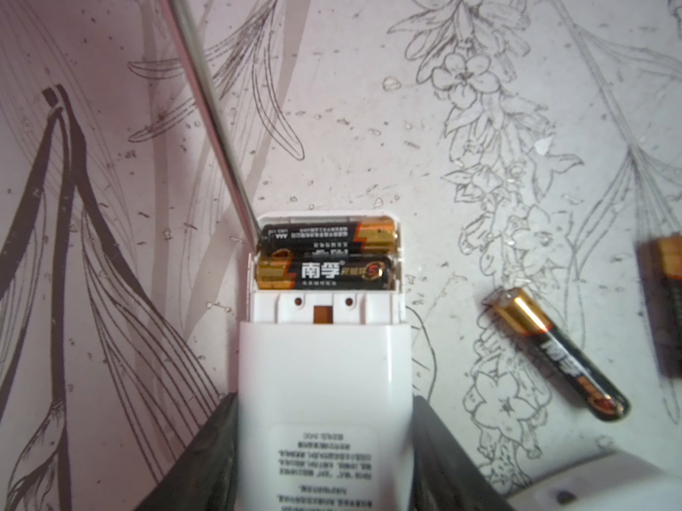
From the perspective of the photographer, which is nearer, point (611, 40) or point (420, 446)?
point (420, 446)

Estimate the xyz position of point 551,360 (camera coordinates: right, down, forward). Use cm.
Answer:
(6.4, 3.0, 9.2)

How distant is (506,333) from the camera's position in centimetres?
10.1

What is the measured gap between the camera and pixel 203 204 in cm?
10.8

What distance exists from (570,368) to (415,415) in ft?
0.159

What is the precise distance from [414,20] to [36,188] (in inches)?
6.52

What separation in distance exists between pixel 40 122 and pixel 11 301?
7.1 centimetres

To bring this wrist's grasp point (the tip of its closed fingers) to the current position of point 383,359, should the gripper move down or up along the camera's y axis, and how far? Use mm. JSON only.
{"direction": "up", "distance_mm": 21}

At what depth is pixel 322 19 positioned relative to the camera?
112mm

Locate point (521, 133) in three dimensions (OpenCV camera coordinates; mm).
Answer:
(64, -41, 106)

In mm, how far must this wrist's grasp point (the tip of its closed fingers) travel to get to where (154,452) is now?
64

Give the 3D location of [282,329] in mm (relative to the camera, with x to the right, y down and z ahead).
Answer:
(-18, 21, 86)

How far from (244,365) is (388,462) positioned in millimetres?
49

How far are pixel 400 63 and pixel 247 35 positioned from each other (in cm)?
6.3

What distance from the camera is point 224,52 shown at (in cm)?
11.3

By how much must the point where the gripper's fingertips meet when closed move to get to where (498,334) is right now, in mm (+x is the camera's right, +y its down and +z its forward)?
(60, -24, 7)

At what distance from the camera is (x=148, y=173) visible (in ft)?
0.361

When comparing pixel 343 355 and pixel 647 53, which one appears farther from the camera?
pixel 647 53

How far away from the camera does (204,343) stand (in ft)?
0.342

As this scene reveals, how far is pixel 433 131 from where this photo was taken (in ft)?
0.352

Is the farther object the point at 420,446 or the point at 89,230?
the point at 89,230

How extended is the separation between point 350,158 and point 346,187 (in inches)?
0.41

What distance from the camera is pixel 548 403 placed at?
0.099m

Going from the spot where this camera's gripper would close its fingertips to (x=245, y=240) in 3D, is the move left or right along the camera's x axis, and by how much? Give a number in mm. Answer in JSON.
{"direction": "left", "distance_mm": 30}

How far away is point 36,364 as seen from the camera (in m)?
0.106
